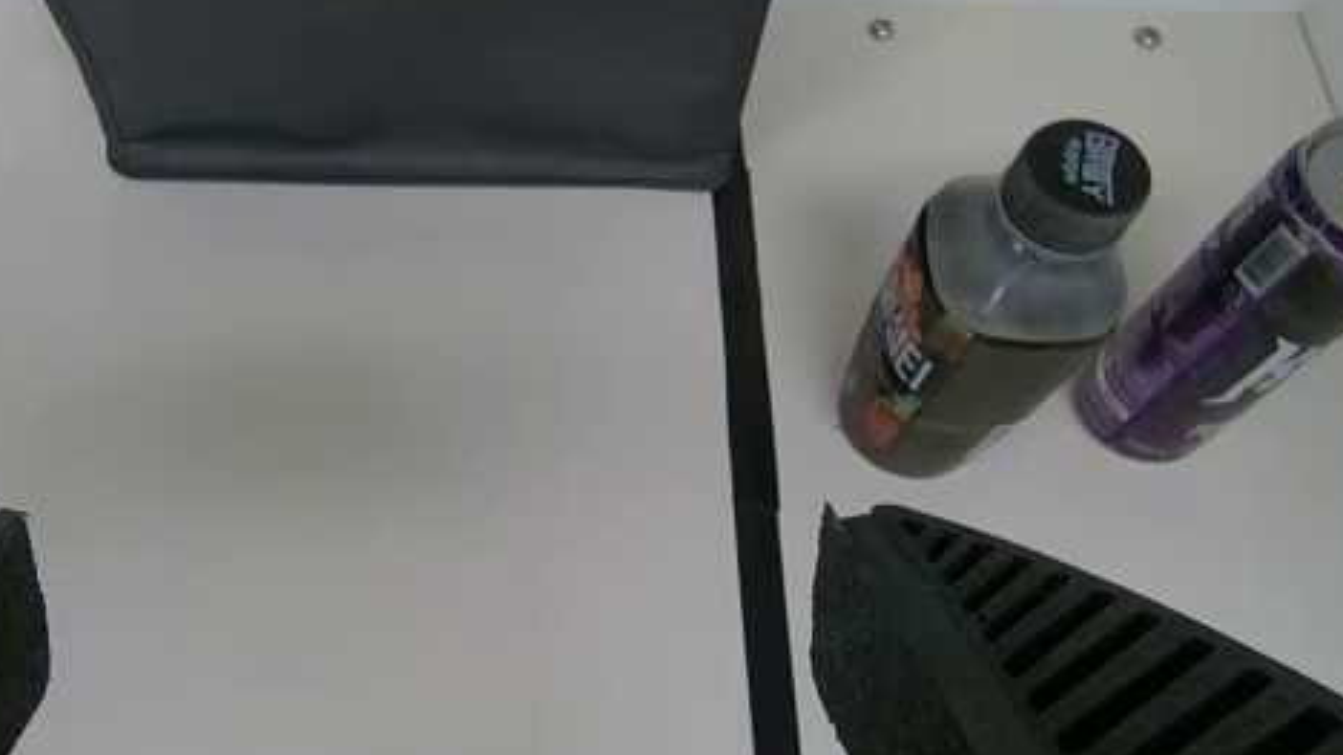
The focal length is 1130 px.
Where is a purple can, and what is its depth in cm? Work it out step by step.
Pixel: (1255, 299)
Edges: (1212, 231), (1319, 351)
Apparent size = √((1319 - 1212)² + (351 - 231)²) = 161 px
Physical size ≈ 5.6 cm
Distance from the camera = focal length · physical size / apparent size = 1130 · 5.6 / 161 = 39.3 cm
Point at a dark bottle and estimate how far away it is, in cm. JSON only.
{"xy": [982, 314], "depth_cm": 37.6}
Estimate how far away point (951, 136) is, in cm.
56.7
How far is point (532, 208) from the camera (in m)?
0.541
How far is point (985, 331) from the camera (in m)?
0.377
